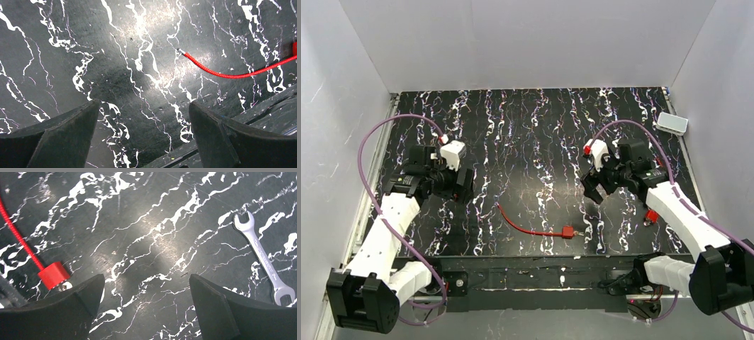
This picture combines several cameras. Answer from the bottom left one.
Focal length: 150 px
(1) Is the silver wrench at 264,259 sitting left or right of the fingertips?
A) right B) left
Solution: A
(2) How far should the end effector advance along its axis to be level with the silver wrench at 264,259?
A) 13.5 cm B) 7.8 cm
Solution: B
